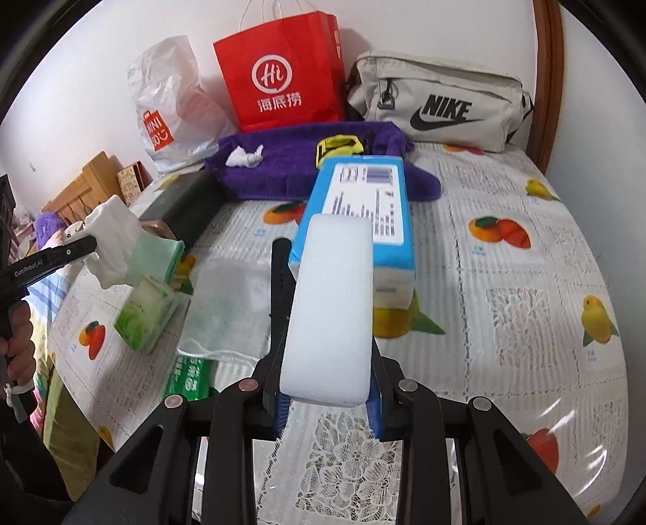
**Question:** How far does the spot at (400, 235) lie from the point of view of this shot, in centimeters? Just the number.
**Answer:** 17.1

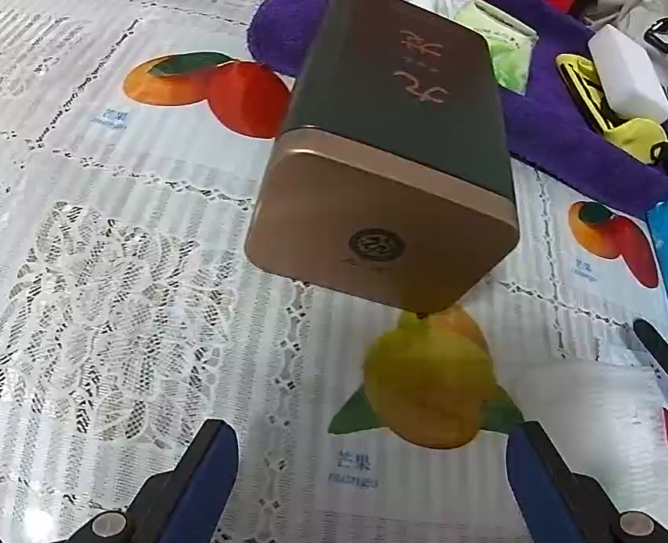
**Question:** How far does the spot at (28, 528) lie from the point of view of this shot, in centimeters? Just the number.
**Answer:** 10.4

